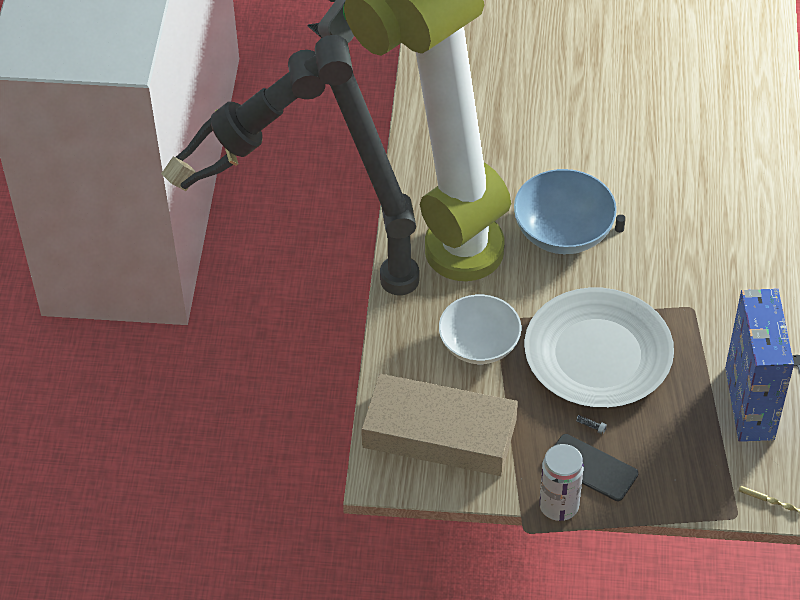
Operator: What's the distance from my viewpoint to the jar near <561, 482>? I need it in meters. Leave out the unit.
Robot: 3.01
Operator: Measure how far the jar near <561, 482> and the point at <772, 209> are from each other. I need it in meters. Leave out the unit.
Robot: 0.78
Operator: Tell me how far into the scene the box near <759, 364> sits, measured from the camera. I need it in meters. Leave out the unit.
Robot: 3.02
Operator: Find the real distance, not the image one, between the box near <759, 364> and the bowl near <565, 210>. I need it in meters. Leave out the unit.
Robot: 0.60
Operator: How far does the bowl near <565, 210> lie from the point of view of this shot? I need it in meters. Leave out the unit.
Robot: 3.49
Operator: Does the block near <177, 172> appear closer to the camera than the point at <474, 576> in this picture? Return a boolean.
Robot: True
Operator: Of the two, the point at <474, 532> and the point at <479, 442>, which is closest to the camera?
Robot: point at <479, 442>
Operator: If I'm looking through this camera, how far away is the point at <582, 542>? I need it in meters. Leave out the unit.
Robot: 3.80
